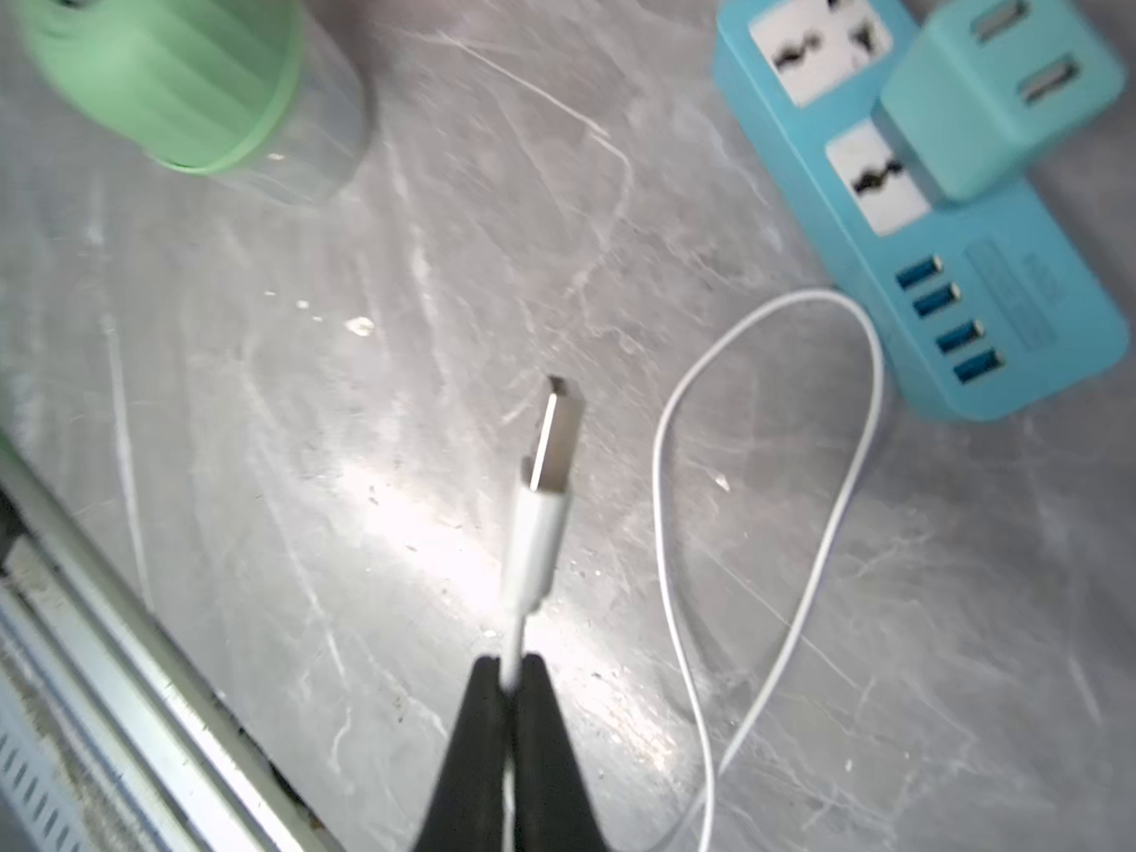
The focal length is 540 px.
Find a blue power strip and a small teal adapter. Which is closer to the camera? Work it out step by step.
Blue power strip: at (1015, 327), depth ≈ 15.9 cm
Small teal adapter: at (974, 102), depth ≈ 13.6 cm
Depths: 13.6 < 15.9
Closer: small teal adapter
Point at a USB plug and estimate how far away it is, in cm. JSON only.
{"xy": [551, 442], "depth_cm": 7.7}
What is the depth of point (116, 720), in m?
0.295
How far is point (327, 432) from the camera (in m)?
0.264
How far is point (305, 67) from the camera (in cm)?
22.4
